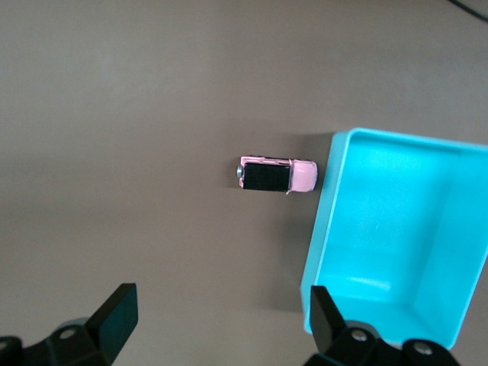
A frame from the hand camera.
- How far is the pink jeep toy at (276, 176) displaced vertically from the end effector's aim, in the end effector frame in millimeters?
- Looks like 37 mm up.
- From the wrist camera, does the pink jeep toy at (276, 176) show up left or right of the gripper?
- Right.
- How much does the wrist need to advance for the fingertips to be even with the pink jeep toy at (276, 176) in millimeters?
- 299 mm.
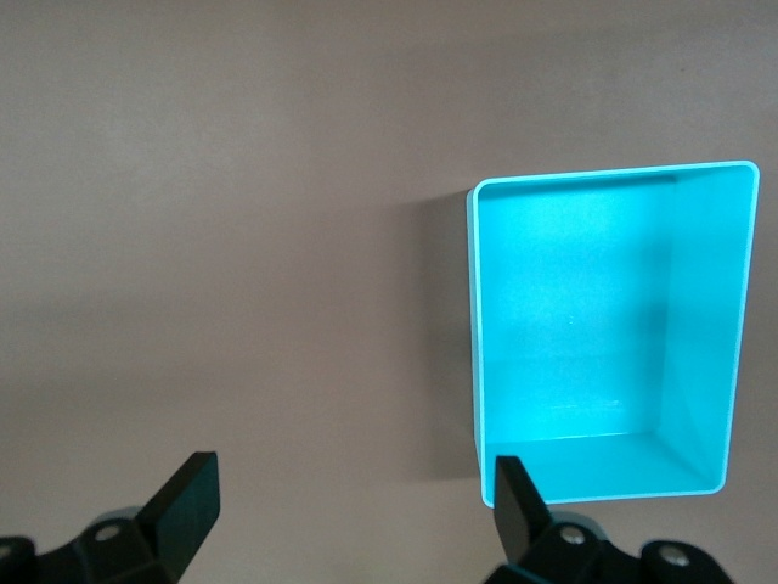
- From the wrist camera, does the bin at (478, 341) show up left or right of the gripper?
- Right.
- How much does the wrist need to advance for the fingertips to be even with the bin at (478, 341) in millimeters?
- 275 mm.
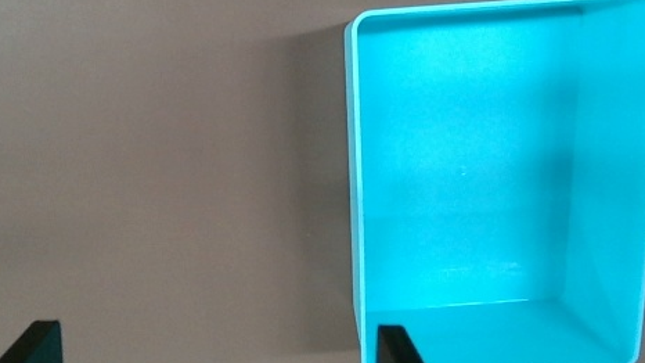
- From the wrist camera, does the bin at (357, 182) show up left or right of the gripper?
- Right.
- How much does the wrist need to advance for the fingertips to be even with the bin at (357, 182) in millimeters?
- 274 mm.
